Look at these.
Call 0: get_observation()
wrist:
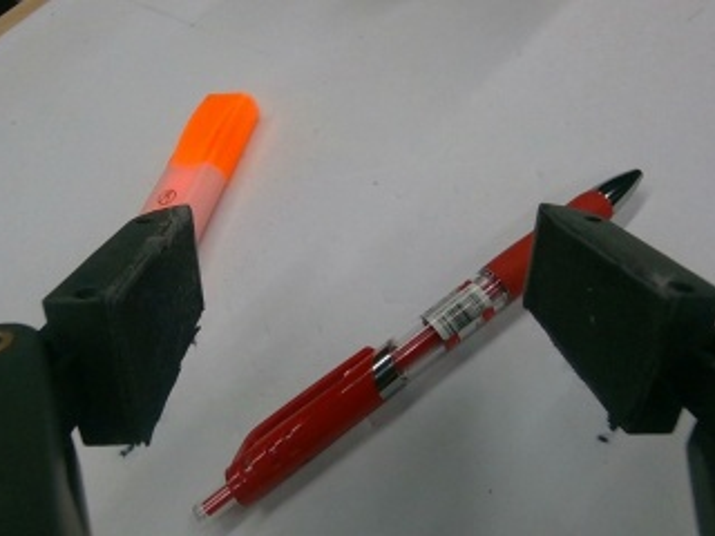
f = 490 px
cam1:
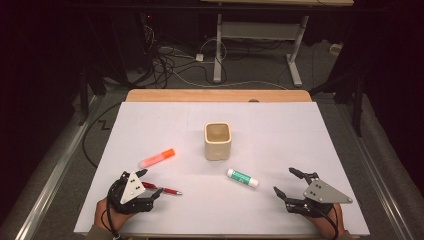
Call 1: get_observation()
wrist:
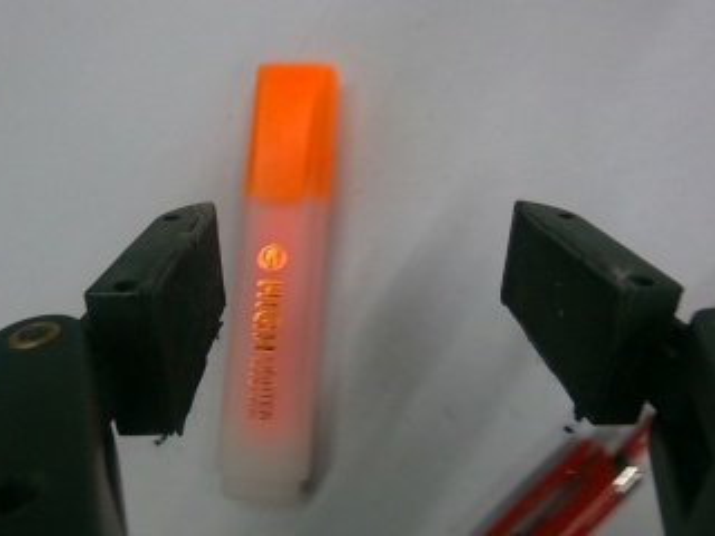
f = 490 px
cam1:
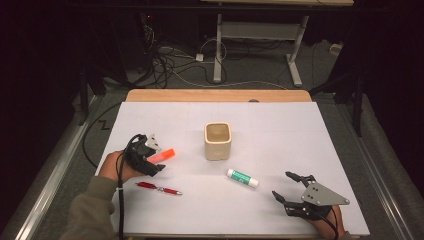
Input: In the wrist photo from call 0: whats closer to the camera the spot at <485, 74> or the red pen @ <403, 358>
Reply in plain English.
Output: The red pen @ <403, 358> is nearer.
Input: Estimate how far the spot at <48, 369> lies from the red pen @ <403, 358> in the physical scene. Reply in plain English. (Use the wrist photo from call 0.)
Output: approx 8.2 centimetres
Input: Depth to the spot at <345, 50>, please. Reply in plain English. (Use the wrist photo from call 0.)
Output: It's roughly 21.7 centimetres from the lens.
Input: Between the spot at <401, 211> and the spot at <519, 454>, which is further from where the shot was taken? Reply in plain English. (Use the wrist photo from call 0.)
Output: The spot at <401, 211> is the farther one.
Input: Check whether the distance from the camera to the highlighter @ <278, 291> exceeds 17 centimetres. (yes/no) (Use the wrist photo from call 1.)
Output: no
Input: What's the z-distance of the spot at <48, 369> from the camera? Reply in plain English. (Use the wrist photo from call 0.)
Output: It's 6.5 centimetres away.
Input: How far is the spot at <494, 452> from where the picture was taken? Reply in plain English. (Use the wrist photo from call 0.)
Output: 11.8 centimetres, roughly.
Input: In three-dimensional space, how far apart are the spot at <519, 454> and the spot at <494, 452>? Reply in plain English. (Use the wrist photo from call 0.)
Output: Approximately 0.6 centimetres.
